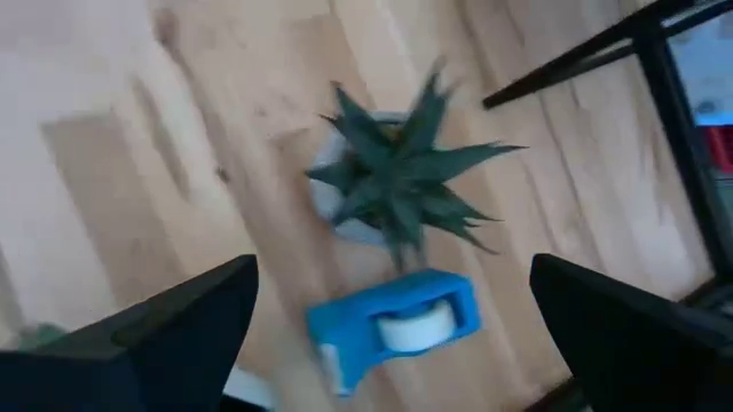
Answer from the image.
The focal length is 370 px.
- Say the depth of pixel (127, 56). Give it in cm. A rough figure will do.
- Roughly 26 centimetres from the viewpoint.
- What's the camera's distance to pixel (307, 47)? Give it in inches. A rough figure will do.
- I'd estimate 12 inches.
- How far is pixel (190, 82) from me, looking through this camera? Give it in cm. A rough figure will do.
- Around 27 centimetres.
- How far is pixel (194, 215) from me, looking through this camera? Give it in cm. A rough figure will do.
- Roughly 27 centimetres.
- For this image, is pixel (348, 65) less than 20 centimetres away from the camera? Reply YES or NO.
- NO
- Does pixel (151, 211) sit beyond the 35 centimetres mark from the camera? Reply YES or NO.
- NO
